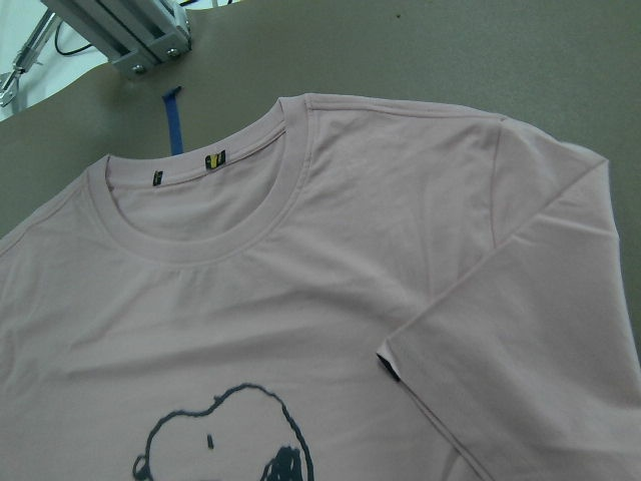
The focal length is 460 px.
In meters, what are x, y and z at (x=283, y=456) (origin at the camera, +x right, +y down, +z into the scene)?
(-0.022, 0.126, 0.267)

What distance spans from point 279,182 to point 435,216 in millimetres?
108

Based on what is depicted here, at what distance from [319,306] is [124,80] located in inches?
10.50

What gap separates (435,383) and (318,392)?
6.8 centimetres

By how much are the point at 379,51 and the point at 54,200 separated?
0.288m

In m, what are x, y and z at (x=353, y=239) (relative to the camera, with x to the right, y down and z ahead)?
(0.020, 0.001, 0.290)

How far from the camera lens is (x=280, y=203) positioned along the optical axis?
314 mm

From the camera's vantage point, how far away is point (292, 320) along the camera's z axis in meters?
0.288

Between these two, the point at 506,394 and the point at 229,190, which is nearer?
the point at 506,394

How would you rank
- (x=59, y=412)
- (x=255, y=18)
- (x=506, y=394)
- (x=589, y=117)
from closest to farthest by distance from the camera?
(x=506, y=394) < (x=589, y=117) < (x=59, y=412) < (x=255, y=18)

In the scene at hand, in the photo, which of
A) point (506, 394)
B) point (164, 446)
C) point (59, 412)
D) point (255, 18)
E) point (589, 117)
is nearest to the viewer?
point (506, 394)

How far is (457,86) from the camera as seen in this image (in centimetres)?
29.7

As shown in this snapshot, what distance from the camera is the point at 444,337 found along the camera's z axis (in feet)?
0.823

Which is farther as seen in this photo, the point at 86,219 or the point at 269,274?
the point at 86,219

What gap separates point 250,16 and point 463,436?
33.5cm

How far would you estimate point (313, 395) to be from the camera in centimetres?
27.1

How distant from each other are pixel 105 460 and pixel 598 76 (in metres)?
0.390

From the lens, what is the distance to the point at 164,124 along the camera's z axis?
369 millimetres

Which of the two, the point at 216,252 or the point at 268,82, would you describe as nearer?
the point at 216,252

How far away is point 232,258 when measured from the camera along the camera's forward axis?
1.031 ft

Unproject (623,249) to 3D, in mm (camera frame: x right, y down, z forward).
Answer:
(158, 5, 242)

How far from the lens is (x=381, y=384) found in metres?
0.261

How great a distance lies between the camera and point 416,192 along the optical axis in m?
0.285
